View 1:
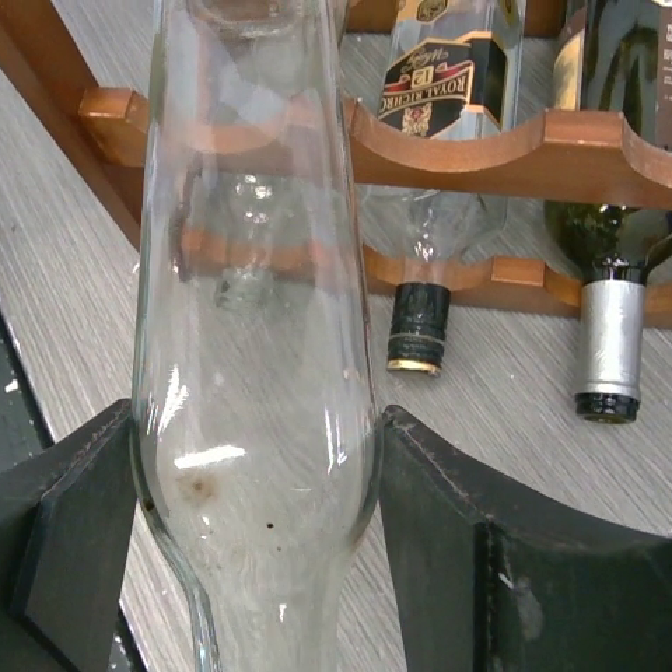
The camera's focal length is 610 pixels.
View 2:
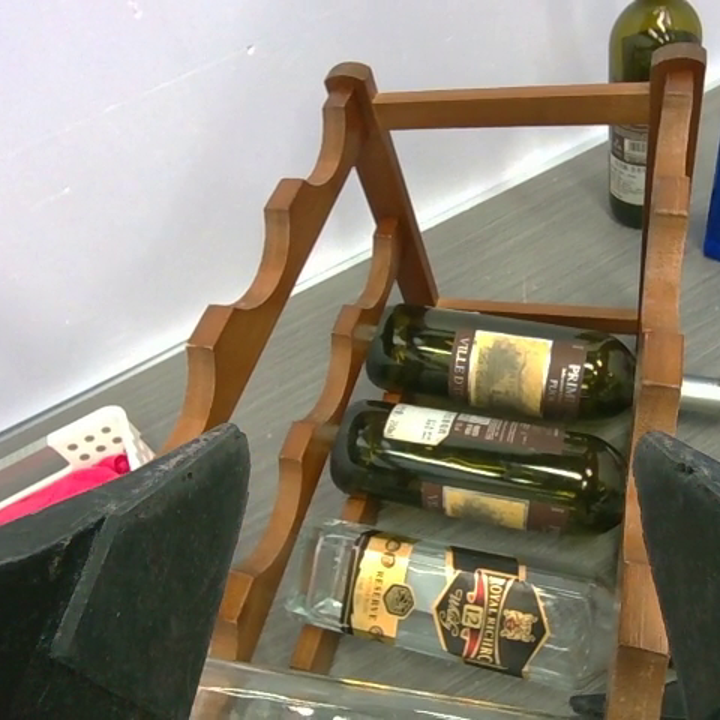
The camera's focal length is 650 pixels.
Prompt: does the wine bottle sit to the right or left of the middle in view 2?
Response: right

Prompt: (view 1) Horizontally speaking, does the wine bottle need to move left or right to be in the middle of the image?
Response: left

